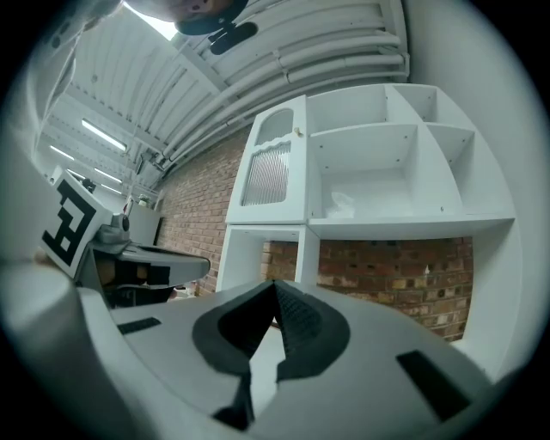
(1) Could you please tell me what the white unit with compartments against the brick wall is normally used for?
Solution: It is normally used for storing and displaying household items.
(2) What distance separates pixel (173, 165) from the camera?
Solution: Pixel (173, 165) appears at a camera distance of 93.9 inches.
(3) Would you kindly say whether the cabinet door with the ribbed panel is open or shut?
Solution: It looks shut.
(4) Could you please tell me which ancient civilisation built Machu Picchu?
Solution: The Inca civilisation.
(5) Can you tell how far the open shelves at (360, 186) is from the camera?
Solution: From the viewpoint of this photo, the open shelves at (360, 186) is 18.8 inches away.
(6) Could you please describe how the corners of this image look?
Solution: Dark, with a rounded fisheye vignette.
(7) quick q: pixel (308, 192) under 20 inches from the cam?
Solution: Yes.
